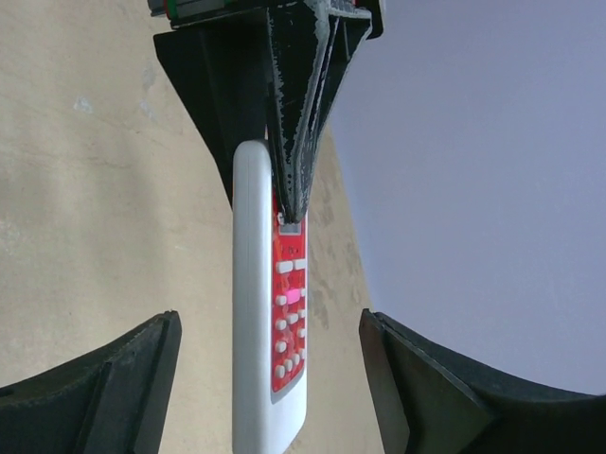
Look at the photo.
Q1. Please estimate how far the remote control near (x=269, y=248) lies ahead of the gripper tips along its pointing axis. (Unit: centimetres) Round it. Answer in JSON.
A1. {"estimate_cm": 2}

